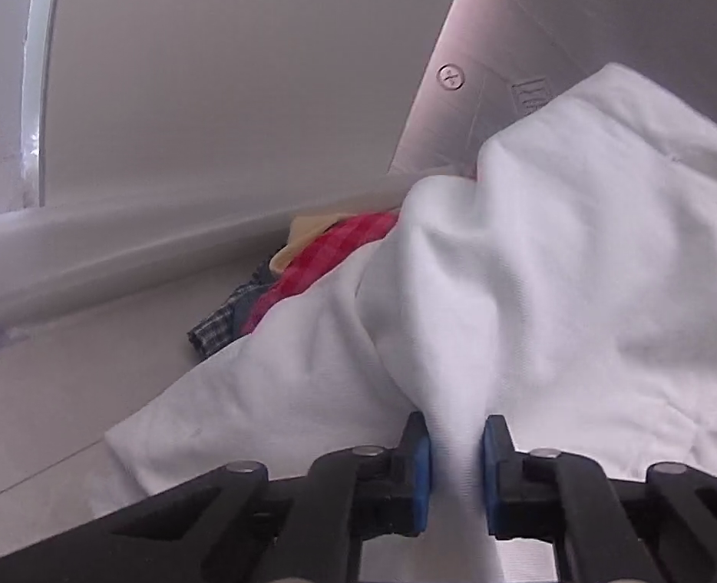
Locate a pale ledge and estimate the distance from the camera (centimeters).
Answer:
(75, 233), 41.0 centimeters

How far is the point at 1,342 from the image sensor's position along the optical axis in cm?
36.6

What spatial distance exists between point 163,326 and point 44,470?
0.154m

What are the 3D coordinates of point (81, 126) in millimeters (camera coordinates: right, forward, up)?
(-210, 381, 120)

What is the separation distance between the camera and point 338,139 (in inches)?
22.27

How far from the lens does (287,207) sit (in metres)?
0.551

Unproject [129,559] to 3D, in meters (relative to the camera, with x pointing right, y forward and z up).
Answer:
(-0.032, 0.067, -0.035)

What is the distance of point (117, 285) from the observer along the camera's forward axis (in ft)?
1.441

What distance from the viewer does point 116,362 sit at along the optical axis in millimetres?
391

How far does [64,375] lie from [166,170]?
7.35 inches

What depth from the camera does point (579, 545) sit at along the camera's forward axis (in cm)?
6.6

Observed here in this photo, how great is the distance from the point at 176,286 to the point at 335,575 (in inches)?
17.10

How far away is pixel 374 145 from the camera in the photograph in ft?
1.976

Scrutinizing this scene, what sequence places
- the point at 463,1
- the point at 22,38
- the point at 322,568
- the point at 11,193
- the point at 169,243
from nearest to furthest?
the point at 322,568, the point at 22,38, the point at 11,193, the point at 169,243, the point at 463,1

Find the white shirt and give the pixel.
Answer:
(613, 271)

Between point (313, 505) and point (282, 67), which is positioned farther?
point (282, 67)

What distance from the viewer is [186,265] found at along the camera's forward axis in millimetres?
480

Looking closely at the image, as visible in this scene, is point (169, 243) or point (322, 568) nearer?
point (322, 568)
